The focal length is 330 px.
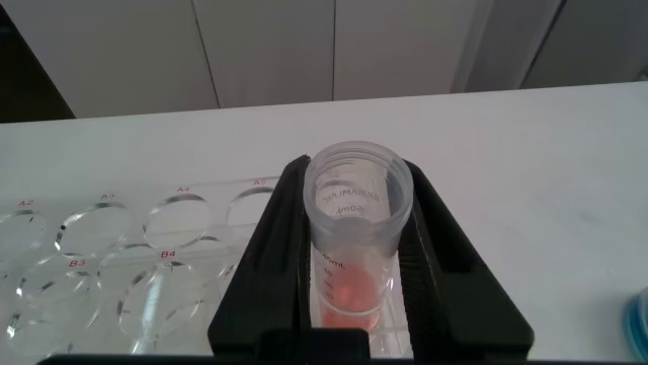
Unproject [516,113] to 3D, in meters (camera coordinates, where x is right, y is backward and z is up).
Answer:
(0.189, -0.308, 0.065)

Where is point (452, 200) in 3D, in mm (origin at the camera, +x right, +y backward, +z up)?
(97, -237, -14)

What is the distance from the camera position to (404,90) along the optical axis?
948mm

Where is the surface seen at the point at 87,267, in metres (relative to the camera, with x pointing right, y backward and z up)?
(-0.094, -0.133, -0.035)

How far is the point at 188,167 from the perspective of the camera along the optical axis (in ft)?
0.867

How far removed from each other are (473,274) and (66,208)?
0.559 feet

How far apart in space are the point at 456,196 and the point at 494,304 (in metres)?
0.181

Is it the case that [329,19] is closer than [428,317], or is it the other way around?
[428,317]

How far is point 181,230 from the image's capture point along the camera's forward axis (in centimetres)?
14.4

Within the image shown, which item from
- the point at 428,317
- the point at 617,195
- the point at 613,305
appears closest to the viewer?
the point at 428,317

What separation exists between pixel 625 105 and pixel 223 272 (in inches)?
15.74

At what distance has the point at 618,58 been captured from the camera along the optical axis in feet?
4.185

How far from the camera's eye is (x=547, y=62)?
1325mm

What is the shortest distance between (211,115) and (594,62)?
1621 millimetres

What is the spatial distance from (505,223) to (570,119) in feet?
0.523

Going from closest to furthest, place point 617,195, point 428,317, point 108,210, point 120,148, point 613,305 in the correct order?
point 428,317, point 108,210, point 613,305, point 617,195, point 120,148

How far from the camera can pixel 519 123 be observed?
0.978 feet

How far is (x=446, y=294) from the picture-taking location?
0.073m

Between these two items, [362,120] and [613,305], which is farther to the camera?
[362,120]

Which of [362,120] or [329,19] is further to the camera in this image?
[329,19]

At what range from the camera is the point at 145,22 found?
2.827 ft

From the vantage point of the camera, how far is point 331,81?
111.0cm

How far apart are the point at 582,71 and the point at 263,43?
1299 millimetres
